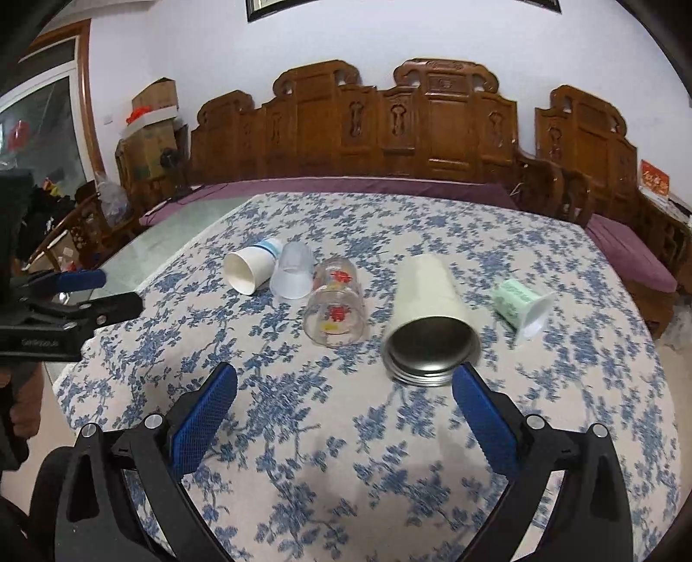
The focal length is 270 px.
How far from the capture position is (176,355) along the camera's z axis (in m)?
0.297

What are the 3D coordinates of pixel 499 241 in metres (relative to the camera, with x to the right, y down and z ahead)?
(0.304, -0.099, 0.452)

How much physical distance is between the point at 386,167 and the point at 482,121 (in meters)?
0.553

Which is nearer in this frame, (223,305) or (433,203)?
(223,305)

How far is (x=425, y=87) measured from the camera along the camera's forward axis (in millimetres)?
962

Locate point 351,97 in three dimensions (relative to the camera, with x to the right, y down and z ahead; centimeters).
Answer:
(3.8, -99.7, 110.5)

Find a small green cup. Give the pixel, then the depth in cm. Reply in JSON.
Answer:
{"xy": [521, 304], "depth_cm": 25.3}

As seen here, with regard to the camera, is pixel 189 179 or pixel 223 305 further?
pixel 189 179

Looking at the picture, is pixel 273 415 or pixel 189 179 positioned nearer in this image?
pixel 273 415

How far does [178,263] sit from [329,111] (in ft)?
3.784

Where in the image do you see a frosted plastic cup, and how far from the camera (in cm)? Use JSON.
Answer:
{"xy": [294, 273], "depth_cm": 35.8}

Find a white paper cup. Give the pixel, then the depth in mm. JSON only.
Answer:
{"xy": [251, 270], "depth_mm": 351}

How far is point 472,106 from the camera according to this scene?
36.36 inches

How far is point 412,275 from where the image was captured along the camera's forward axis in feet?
0.890

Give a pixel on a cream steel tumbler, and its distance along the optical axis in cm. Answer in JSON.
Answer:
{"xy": [427, 318], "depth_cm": 19.6}

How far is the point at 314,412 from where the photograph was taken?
0.234m

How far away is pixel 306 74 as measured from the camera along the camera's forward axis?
1.094 m

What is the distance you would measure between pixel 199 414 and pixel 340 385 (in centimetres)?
19.2

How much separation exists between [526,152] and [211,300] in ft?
4.354

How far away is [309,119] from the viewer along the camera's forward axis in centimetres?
122.8

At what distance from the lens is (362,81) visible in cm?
106.7
